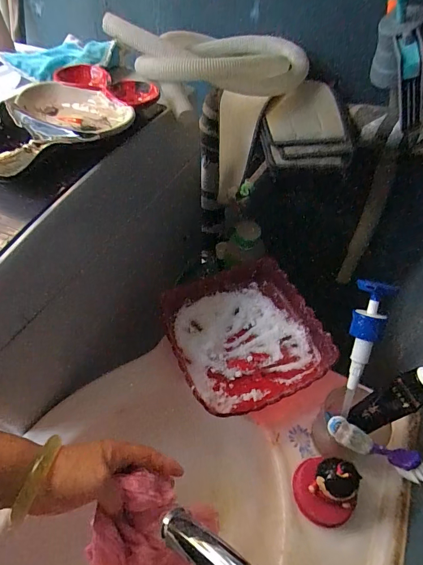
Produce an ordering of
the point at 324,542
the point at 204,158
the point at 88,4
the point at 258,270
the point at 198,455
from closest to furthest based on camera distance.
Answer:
the point at 324,542
the point at 198,455
the point at 258,270
the point at 204,158
the point at 88,4

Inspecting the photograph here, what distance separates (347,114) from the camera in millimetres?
600

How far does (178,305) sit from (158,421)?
16.7 centimetres

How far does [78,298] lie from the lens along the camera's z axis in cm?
44.4

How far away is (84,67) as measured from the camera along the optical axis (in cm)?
55.6

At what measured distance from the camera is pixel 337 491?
369mm

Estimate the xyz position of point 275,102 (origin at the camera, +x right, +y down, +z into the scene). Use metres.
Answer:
(0.101, -0.286, 0.568)

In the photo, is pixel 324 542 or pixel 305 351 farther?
pixel 305 351

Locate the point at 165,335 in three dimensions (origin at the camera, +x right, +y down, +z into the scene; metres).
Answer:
(-0.068, 0.078, 0.529)

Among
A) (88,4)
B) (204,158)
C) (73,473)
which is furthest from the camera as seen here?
(88,4)

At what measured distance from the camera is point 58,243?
414 mm

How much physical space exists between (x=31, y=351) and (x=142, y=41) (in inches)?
19.79

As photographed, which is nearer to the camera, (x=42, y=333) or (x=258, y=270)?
(x=42, y=333)

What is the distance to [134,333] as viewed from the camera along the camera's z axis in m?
0.505

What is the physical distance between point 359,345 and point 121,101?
0.438 metres

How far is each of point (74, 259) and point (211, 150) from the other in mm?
430

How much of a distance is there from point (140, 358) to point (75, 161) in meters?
0.274

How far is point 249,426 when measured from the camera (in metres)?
0.452

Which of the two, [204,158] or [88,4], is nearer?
[204,158]

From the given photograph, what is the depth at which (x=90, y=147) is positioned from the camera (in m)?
0.420

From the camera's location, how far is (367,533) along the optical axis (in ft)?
1.269

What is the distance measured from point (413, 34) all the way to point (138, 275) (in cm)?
48.6

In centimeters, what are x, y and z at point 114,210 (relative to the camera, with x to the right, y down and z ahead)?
(-12.6, -9.3, 46.4)
